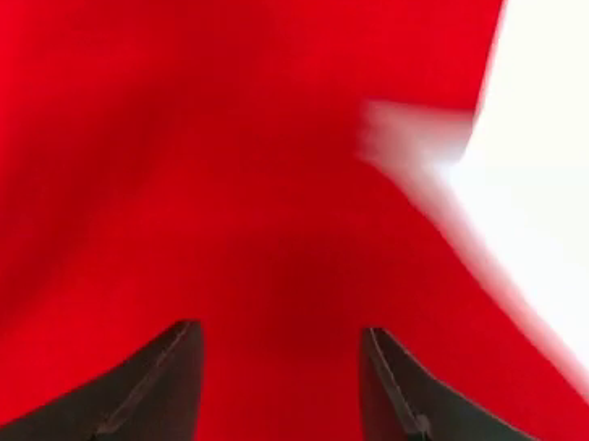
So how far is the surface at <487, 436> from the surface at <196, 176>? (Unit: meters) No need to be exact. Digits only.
0.14
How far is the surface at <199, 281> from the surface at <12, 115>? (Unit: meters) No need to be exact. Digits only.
0.08
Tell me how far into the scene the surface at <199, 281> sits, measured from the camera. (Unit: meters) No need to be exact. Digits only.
0.21
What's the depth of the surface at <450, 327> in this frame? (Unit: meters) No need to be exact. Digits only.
0.22
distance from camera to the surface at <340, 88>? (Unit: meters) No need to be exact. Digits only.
0.20
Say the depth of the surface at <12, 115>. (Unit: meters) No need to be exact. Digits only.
0.20
